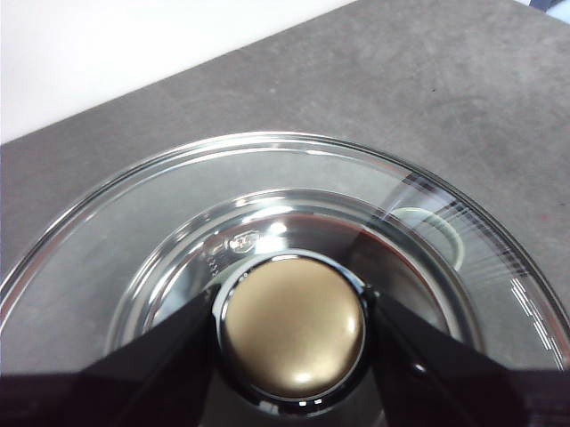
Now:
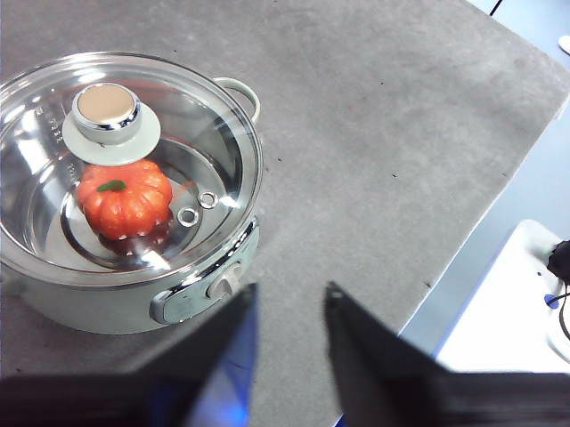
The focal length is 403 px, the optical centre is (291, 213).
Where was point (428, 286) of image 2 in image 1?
out of view
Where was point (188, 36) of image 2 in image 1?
[341, 137]
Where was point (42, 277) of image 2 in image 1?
out of view
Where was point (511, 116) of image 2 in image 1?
out of view
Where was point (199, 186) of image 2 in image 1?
hidden
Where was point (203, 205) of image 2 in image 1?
hidden
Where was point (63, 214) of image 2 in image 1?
hidden
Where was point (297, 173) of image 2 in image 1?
hidden
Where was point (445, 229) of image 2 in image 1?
out of view
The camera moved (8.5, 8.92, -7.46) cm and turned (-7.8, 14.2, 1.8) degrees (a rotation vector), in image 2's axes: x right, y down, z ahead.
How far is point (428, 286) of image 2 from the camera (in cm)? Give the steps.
In image 1: out of view, so can't triangulate
Depth by eye ≈ 49.1 cm
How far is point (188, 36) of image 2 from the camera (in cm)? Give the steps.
In image 1: (341, 137)
Lens distortion: small
Corrected for the turn = (341, 137) rotated by (7.8, -14.2, -1.8) degrees = (237, 78)
Shift in x = 237 - 188 = 49 px
Pixels from centre = 237 - 291 = -54 px
Depth = (focal length × move right - pixels from centre × move ahead) / shift = (403 × 8.5 - (-54) × (-7.46)) / 49 = (3425.5 - 402.84) / 49 = 3022.66 / 49 = 61.7 cm
